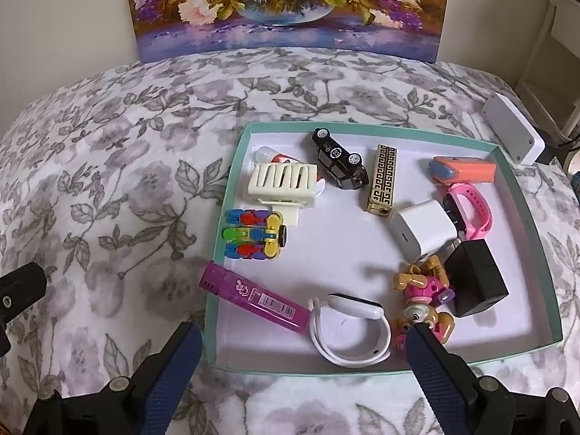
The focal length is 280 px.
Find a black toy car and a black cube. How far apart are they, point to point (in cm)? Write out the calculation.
Black toy car: pixel (342, 158), depth ≈ 23.7 cm
Black cube: pixel (478, 278), depth ≈ 17.3 cm
Gap across the image ≈ 13.5 cm
Depth gap = 23.7 - 17.3 = 6.4 cm
Distance = √(gap across the image² + depth gap²) = √(13.5² + 6.4²) = 14.9 cm
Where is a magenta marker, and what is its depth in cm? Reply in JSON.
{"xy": [256, 295], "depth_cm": 18.5}
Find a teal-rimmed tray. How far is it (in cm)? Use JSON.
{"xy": [530, 228], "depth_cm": 21.5}
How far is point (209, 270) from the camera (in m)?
0.180
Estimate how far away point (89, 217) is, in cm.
25.3
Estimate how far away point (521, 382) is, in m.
0.170
